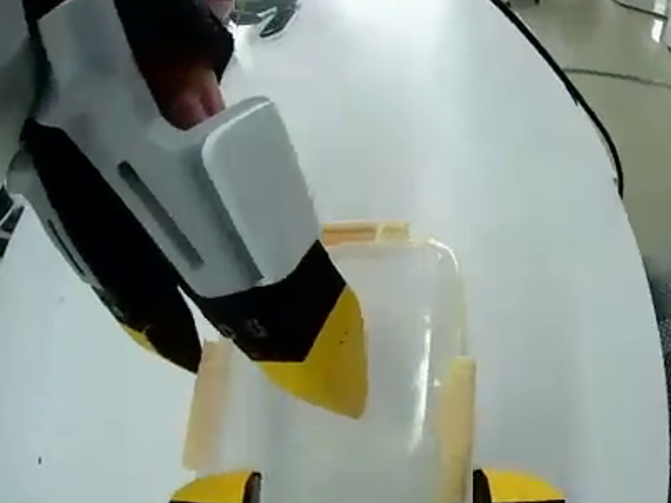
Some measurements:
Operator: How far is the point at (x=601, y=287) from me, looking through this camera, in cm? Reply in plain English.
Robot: The camera is 17.7 centimeters from the point at (x=601, y=287).
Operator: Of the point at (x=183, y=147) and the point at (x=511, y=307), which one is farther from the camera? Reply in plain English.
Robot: I'd go with the point at (x=511, y=307).
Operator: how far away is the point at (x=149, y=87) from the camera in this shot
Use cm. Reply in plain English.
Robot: About 4.8 centimeters.
